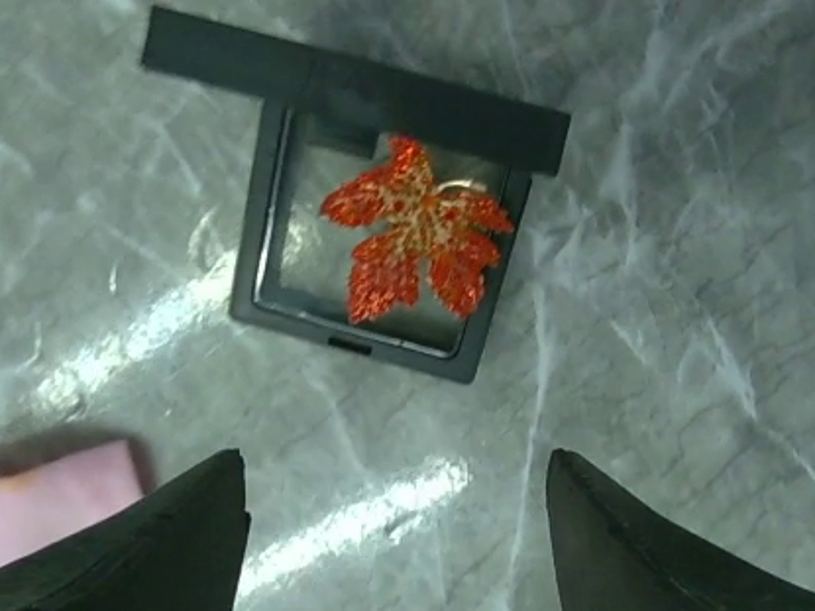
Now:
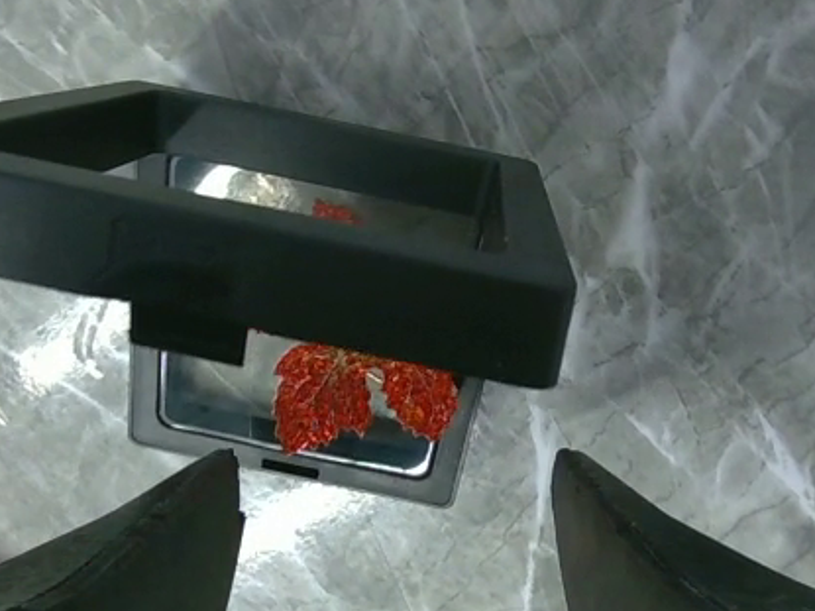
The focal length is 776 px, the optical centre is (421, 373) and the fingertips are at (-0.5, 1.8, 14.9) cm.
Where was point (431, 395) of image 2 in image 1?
[464, 281]
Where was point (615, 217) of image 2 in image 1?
[606, 161]
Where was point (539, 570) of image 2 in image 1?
[536, 454]
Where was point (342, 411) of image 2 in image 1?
[397, 289]
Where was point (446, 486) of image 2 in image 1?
[470, 366]
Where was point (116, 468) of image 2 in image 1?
[209, 349]
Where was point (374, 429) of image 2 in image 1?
[420, 306]
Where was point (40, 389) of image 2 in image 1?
[158, 280]
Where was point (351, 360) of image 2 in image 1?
[408, 250]
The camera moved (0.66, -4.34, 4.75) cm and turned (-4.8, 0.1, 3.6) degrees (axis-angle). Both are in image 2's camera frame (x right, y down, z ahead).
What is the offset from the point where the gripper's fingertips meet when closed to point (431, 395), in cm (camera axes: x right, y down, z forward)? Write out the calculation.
Same point in image 1: (464, 281)
Lens distortion: small
With the camera's turn undone = (464, 281) rotated by (4.8, -0.1, -3.6) degrees = (455, 212)
Parallax in y = 212 - 395 = -183 px
Pixels from centre = 212 - 373 = -161 px
Depth = (focal length * move down - pixels from centre * move ahead) / parallax = (776 * (-4.34) - (-161) * 4.75) / (-183) = (-3367.84 - (-764.75)) / (-183) = -2603.09 / (-183) = 14.2 cm
Right of the camera = (x - centre x) * depth / focal length = (431 - 421) * 14.2 / 776 = 0.2 cm
Down from the camera = (y - centre y) * depth / focal length = (395 - 373) * 14.2 / 776 = 0.4 cm
Offset = (right, down, depth) - fingertips = (0.2, 0.4, 14.2) - (-0.5, 1.8, 14.9) = (0.7, -1.4, -0.7) cm
Between the fingers? maybe
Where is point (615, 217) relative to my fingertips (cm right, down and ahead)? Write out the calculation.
Same point in image 1: (606, 161)
Lens distortion: small
With the camera's turn undone = (606, 161) rotated by (4.8, -0.1, -3.6) degrees = (594, 78)
Parallax in y = 78 - 217 = -139 px
Pixels from centre = 78 - 373 = -295 px
Depth = (focal length * move down - pixels from centre * move ahead) / parallax = (776 * (-4.34) - (-295) * 4.75) / (-139) = (-3367.84 - (-1401.25)) / (-139) = -1966.59 / (-139) = 14.1 cm
Right of the camera = (x - centre x) * depth / focal length = (615 - 421) * 14.1 / 776 = 3.5 cm
Down from the camera = (y - centre y) * depth / focal length = (217 - 373) * 14.1 / 776 = -2.8 cm
Offset = (right, down, depth) - fingertips = (3.5, -2.8, 14.1) - (-0.5, 1.8, 14.9) = (4.0, -4.6, -0.8) cm
Between the fingers? no
